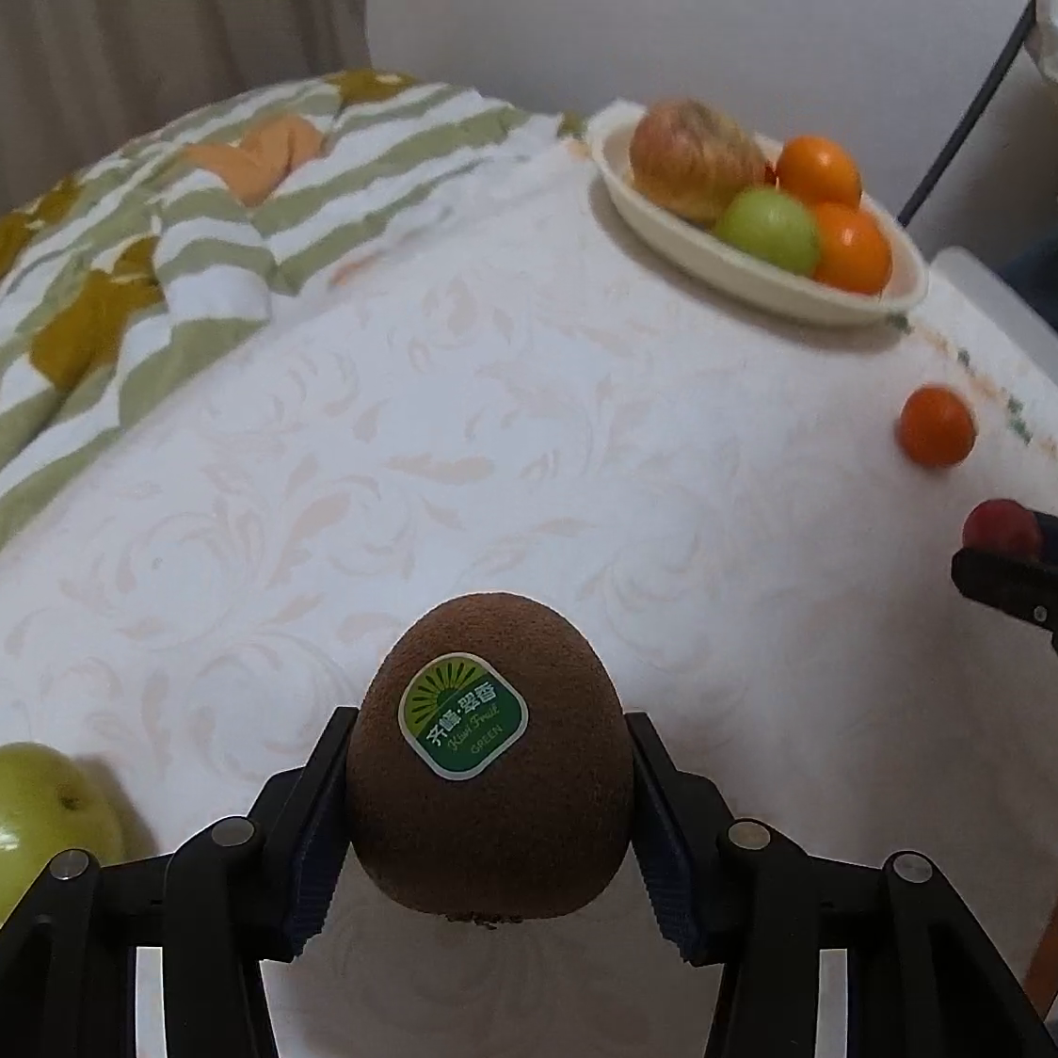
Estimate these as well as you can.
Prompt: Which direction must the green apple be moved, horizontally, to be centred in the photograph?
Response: right

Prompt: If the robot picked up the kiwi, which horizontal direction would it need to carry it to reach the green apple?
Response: left

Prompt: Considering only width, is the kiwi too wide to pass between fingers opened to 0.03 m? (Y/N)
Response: Y

